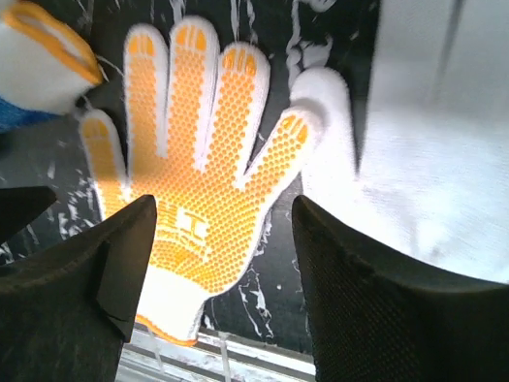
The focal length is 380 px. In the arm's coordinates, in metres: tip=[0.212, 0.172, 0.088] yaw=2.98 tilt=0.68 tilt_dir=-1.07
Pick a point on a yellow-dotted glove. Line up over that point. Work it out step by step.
Yellow-dotted glove: pixel (194, 115)
Where the gripper would land: (282, 151)
Offset right in the image ≈ -0.057 m
Offset up in the image ≈ 0.012 m
Image right, in the arm's axes = (cos(yaw), sin(yaw)) = (cos(2.98), sin(2.98)) = (-0.987, 0.161)
Image up, in the arm's axes = (-sin(yaw), cos(yaw)) = (-0.161, -0.987)
Move = offset right × image right + offset up × image up = -0.057 × (-0.987, 0.161) + 0.012 × (-0.161, -0.987) = (0.054, -0.021) m
New position = tip + move = (0.212, 0.172) + (0.054, -0.021) = (0.266, 0.151) m
Distance to move = √(0.054² + (-0.021)²) = 0.058 m
Lined up already (within 0.02 m)? 0.058 ≥ 0.02, so no
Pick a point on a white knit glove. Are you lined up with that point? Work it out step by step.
White knit glove: pixel (444, 188)
Where the gripper would land: (282, 151)
Offset right in the image ≈ 0.080 m
Offset up in the image ≈ -0.007 m
Image right, in the arm's axes = (cos(yaw), sin(yaw)) = (cos(2.98), sin(2.98)) = (-0.987, 0.161)
Image up, in the arm's axes = (-sin(yaw), cos(yaw)) = (-0.161, -0.987)
Move = offset right × image right + offset up × image up = 0.080 × (-0.987, 0.161) + (-0.007) × (-0.161, -0.987) = (-0.078, 0.020) m
New position = tip + move = (0.212, 0.172) + (-0.078, 0.020) = (0.134, 0.192) m
Distance to move = √((-0.078)² + 0.020²) = 0.081 m
Lined up (within 0.02 m)? 0.081 ≥ 0.02, so no
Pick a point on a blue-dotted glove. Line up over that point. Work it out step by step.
Blue-dotted glove: pixel (26, 74)
Where the gripper would land: (282, 151)
Offset right in the image ≈ -0.161 m
Offset up in the image ≈ 0.033 m
Image right, in the arm's axes = (cos(yaw), sin(yaw)) = (cos(2.98), sin(2.98)) = (-0.987, 0.161)
Image up, in the arm's axes = (-sin(yaw), cos(yaw)) = (-0.161, -0.987)
Move = offset right × image right + offset up × image up = -0.161 × (-0.987, 0.161) + 0.033 × (-0.161, -0.987) = (0.154, -0.058) m
New position = tip + move = (0.212, 0.172) + (0.154, -0.058) = (0.366, 0.114) m
Distance to move = √(0.154² + (-0.058)²) = 0.165 m
Lined up already (within 0.02 m)? 0.165 ≥ 0.02, so no
